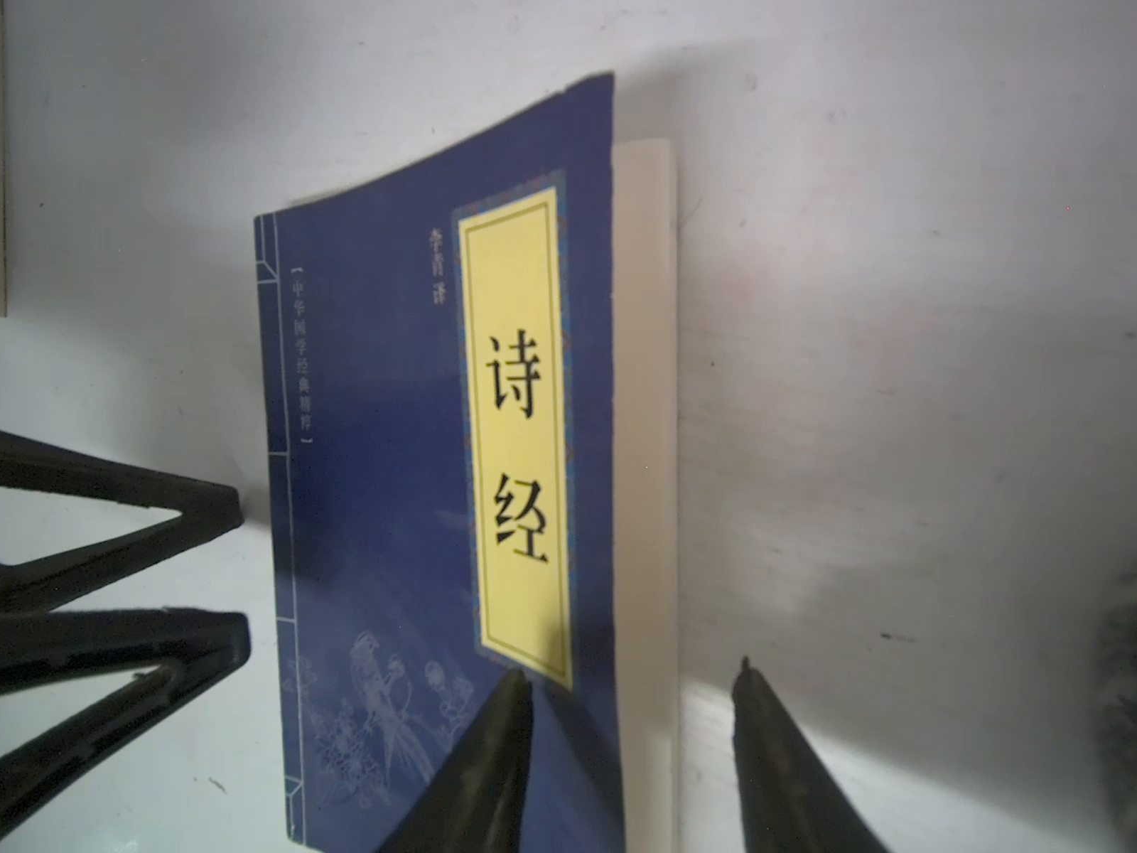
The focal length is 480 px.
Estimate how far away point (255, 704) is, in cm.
16.7
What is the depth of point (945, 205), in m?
0.091
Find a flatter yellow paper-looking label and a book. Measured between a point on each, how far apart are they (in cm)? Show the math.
Flatter yellow paper-looking label: at (507, 238), depth ≈ 9.2 cm
Book: at (470, 288), depth ≈ 10.0 cm
Gap in the image plane ≈ 1.2 cm
Depth gap = 10.0 - 9.2 = 0.8 cm
Total distance = √(gap in the image plane² + depth gap²) = √(1.2² + 0.8²) = 1.4 cm
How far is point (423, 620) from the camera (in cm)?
12.2
